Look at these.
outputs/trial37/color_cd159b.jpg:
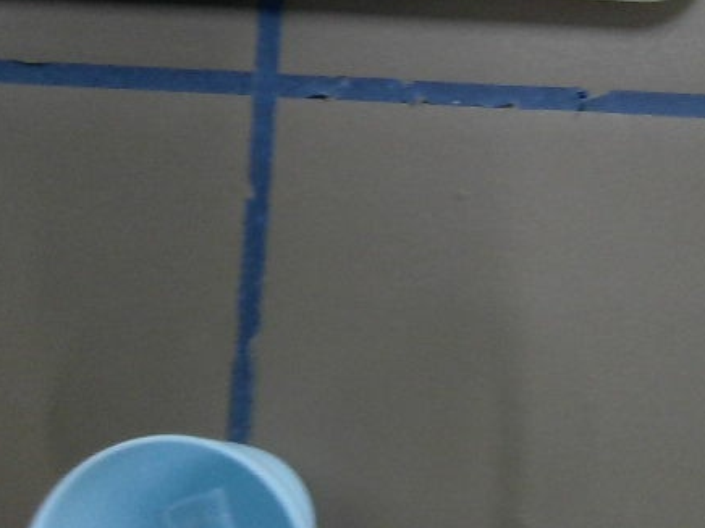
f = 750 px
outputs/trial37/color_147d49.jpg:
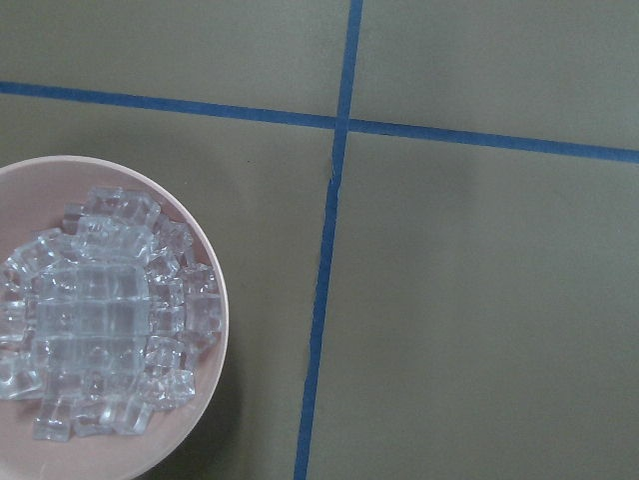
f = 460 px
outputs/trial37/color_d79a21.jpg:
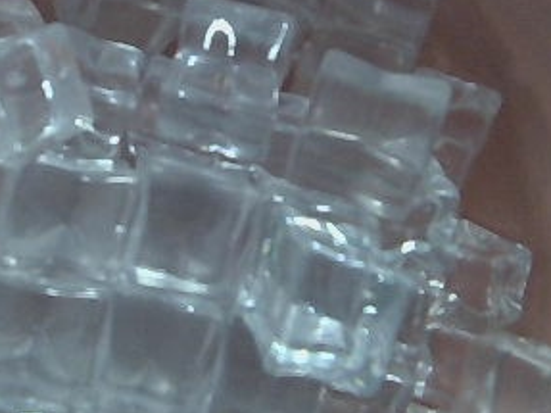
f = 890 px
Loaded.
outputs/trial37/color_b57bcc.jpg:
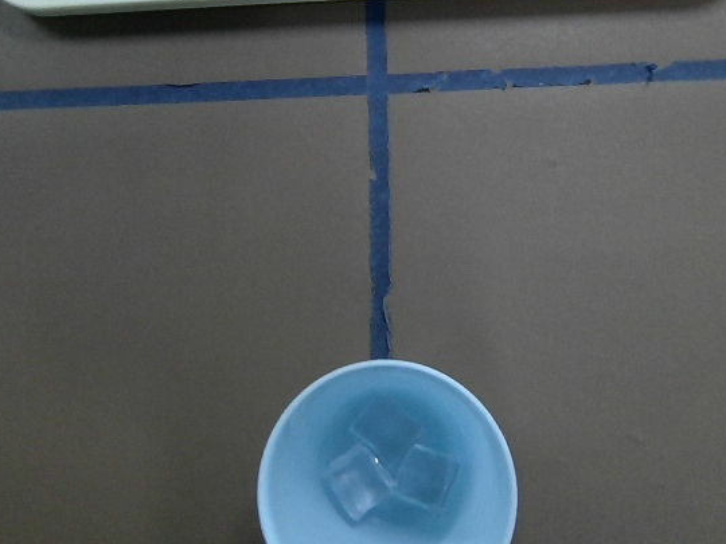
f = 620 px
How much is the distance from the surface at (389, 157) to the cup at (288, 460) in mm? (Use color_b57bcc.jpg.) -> 146 millimetres
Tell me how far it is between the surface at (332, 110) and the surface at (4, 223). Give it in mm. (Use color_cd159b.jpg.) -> 135 millimetres
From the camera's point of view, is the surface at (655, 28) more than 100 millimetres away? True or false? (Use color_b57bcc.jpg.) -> true
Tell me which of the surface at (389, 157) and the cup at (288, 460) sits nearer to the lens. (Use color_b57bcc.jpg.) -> the cup at (288, 460)
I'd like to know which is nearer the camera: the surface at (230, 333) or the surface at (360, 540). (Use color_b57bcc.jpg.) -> the surface at (360, 540)
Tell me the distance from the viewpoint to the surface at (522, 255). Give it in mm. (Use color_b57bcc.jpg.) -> 277 millimetres
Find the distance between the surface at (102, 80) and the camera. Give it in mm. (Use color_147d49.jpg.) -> 379 millimetres
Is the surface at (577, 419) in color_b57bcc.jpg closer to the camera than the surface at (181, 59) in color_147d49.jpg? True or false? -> true
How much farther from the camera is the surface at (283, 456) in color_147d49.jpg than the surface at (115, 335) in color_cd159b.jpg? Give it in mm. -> 70 millimetres
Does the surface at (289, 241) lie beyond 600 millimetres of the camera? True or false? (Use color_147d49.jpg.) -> false
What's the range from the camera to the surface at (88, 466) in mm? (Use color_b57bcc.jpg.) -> 275 millimetres
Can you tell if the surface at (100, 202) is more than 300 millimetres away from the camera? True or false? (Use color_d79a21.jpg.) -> false
